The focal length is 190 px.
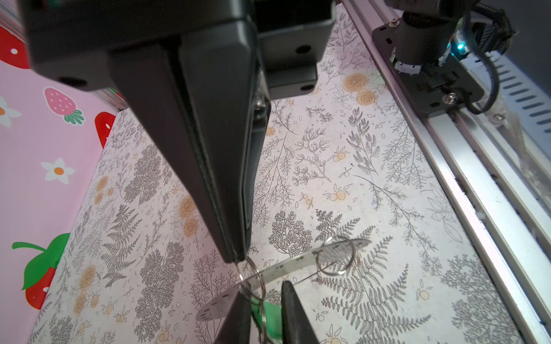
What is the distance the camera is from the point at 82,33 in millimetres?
53

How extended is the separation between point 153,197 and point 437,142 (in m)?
0.48

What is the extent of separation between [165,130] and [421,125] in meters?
0.32

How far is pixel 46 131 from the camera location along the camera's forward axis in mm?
481

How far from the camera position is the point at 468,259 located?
19.0 centimetres

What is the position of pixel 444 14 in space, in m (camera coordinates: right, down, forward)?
(0.195, -0.171, 0.212)

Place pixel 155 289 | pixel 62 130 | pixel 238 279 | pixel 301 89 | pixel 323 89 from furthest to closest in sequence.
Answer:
pixel 62 130 > pixel 323 89 > pixel 155 289 > pixel 238 279 > pixel 301 89

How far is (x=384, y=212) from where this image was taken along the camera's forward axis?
0.23 m

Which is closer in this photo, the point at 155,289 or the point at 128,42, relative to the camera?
the point at 128,42

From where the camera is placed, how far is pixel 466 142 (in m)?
0.23

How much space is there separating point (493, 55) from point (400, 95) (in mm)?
114

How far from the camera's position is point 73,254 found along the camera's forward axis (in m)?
0.42

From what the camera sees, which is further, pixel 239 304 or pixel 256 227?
pixel 256 227

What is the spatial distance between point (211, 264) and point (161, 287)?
9.3 centimetres

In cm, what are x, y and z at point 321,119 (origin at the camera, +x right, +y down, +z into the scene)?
(9.1, -9.7, 32.3)

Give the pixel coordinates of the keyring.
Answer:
(353,257)

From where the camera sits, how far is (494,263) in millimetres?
182

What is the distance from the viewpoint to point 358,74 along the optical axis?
1.092 ft
